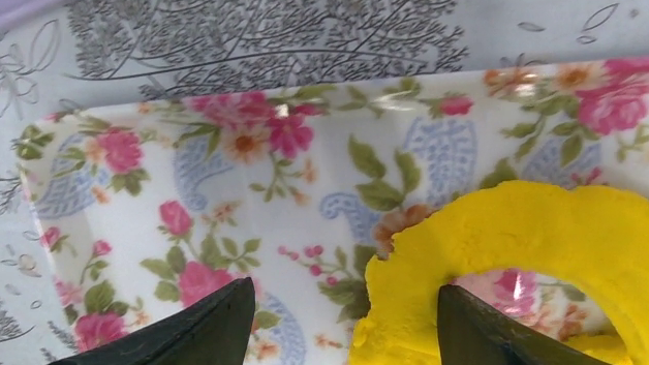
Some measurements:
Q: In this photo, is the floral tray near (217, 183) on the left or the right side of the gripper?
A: left
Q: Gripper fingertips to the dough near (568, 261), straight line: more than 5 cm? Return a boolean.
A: true
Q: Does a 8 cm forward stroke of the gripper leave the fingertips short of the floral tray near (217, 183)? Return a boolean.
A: false
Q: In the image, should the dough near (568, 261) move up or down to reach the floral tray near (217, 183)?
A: up
